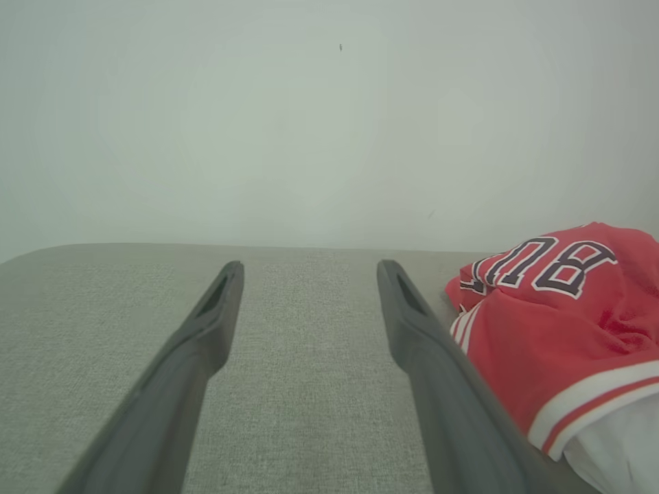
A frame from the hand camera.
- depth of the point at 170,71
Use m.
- 0.466 metres.
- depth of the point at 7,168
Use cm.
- 48.5 centimetres.
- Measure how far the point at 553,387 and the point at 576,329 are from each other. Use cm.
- 3.5 centimetres.
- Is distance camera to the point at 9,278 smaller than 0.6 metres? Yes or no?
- Yes.
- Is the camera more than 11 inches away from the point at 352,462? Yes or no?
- No.
